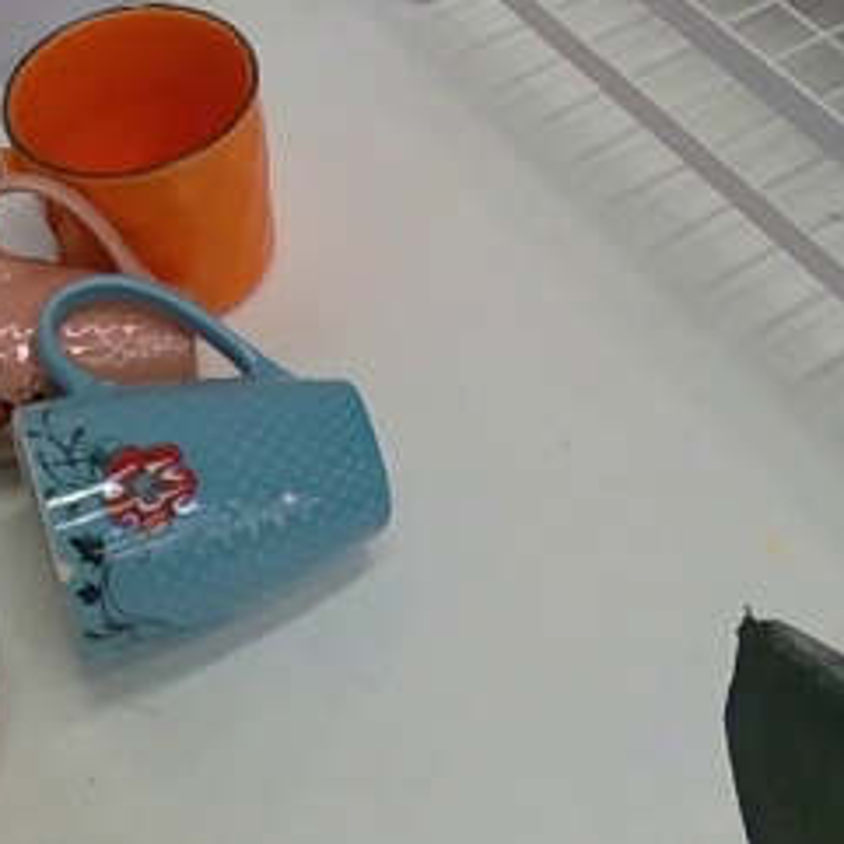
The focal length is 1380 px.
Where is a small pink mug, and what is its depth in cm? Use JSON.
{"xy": [12, 330], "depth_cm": 44.3}
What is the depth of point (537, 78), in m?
0.579
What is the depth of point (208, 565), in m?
0.399
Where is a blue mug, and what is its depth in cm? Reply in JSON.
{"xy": [211, 509], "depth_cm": 39.5}
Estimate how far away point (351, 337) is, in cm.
51.1
